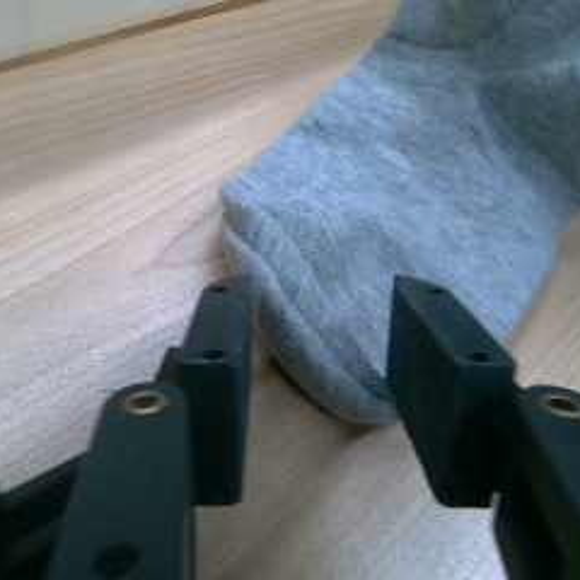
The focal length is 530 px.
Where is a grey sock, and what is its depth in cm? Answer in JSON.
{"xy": [511, 105], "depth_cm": 14.7}
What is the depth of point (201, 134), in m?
0.153
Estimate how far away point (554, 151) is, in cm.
14.4
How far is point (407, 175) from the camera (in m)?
0.144
